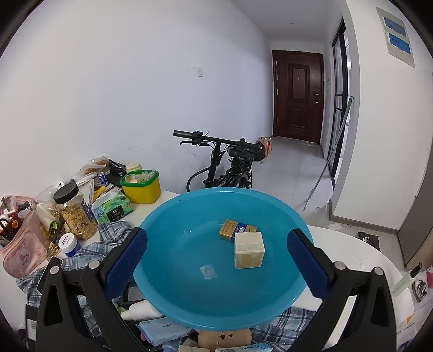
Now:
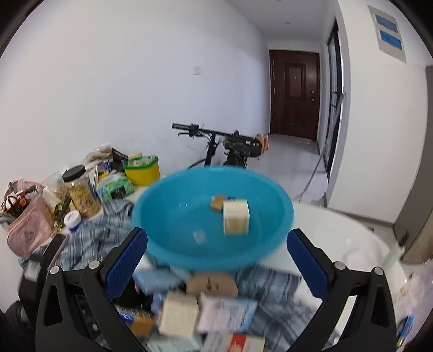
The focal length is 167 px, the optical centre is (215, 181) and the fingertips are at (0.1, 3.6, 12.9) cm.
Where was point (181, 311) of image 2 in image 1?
out of view
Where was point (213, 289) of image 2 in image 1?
[226, 336]
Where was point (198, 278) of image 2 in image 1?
[210, 332]
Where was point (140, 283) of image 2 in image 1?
[146, 335]
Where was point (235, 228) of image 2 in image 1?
[248, 262]
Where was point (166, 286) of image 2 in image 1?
[176, 337]
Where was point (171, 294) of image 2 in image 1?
[182, 346]
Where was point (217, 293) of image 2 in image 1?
[232, 344]
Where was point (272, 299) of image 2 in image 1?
[286, 339]
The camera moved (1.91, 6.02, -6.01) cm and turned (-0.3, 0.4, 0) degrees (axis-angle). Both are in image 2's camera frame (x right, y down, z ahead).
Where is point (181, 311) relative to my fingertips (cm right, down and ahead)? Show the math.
Same point in image 1: out of view, so can't triangulate
Depth by eye ~ 15.0 cm
Right of the camera ~ -4.0 cm
Down from the camera ~ 15.4 cm
Offset = (right, down, depth) - fingertips = (-4.0, 15.4, 15.0) - (0.1, 3.6, 12.9) = (-4.1, 11.8, 2.1) cm
Is that point where the fingertips would close? no
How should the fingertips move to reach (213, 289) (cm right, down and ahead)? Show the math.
Same point in image 1: (226, 336)
Lens distortion: too large to triangulate
Depth by eye ~ 22.3 cm
Right of the camera ~ -0.4 cm
Down from the camera ~ 16.9 cm
Offset = (right, down, depth) - fingertips = (-0.4, 16.9, 22.3) - (0.1, 3.6, 12.9) = (-0.5, 13.3, 9.4) cm
Is that point where the fingertips would close? no
